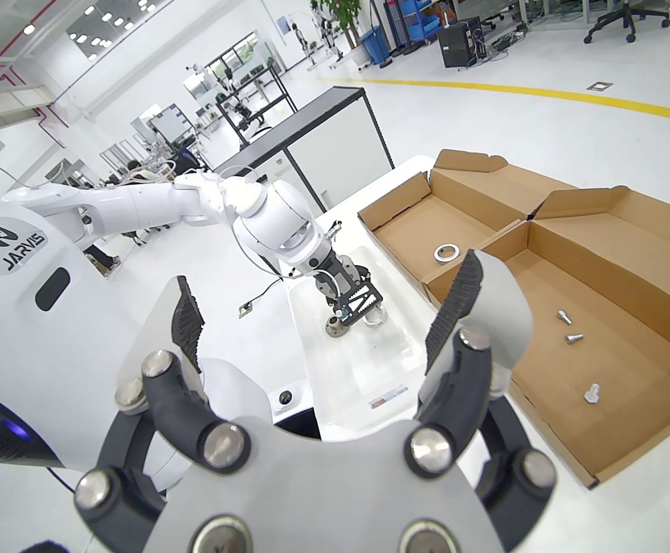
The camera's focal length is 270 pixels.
1. Along the viewing direction, how far away is pixel 107,100? (in feet) Roughly is fine. Tell me briefly.
Its depth is about 14 ft.
2. distance from camera to pixel 62,110? (in feet) Roughly is fine. Tell me briefly.
I'd say 14 ft.
3. Pick the farther one: pixel 339,245 or pixel 66,62. Tell me briefly.
Pixel 66,62 is farther.
4. Measured from the camera, is pixel 74,33 farther than pixel 228,277?
yes
5. Estimate the camera's range to pixel 575,65. (in feet) Roughly is fine. Tell me briefly.
I'd estimate 7 ft.
6. What is the direct line distance between pixel 575,65 and pixel 62,110? (in feet) Roughly is fine. Tell me briefly.
Somewhere around 24 ft.
